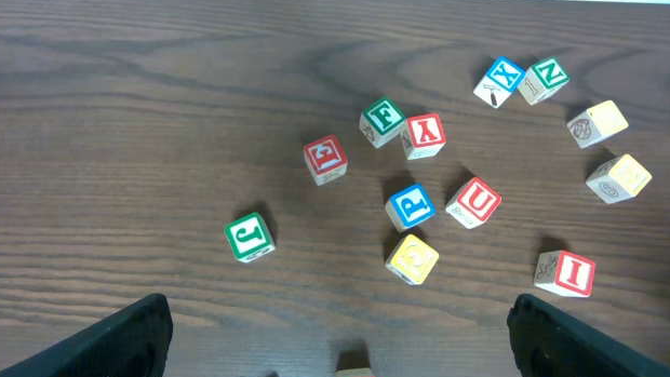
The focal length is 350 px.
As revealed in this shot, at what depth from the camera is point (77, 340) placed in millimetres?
69

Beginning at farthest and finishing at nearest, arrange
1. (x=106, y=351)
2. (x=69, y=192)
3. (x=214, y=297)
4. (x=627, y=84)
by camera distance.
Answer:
(x=627, y=84) → (x=69, y=192) → (x=214, y=297) → (x=106, y=351)

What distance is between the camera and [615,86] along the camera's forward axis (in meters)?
0.369

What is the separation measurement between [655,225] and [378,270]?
0.270 meters

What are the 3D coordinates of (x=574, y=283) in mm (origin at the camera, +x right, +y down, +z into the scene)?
(195, 77, 281)

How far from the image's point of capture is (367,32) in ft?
1.238

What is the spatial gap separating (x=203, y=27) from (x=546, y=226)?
1.308 feet

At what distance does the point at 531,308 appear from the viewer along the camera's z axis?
0.085 m

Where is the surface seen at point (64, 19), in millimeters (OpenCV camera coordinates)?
(-286, -178, 370)

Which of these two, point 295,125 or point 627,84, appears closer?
point 295,125

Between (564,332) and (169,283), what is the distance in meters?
0.302

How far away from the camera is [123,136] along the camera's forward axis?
1.103ft

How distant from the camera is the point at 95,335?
0.072 metres

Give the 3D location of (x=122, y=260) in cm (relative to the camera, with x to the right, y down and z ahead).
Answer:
(-18.5, 6.3, 30.4)

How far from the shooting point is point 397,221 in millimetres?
303

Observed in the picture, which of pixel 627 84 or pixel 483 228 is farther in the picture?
pixel 627 84

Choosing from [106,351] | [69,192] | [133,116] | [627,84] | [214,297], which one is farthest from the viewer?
[627,84]

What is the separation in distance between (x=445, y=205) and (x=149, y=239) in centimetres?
26.9

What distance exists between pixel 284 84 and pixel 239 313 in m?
0.222

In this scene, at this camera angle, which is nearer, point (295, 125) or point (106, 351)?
point (106, 351)

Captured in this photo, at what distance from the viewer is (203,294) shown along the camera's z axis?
299mm

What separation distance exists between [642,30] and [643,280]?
0.281 m

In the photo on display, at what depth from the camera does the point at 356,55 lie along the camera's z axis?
36.9 cm
